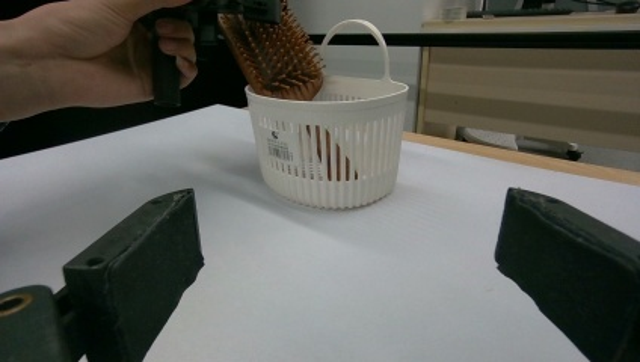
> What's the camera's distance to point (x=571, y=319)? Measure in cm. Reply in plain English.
Looks like 6.9 centimeters.
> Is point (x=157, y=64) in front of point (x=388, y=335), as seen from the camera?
no
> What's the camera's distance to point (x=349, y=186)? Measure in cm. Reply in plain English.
About 28.9 centimeters from the camera.
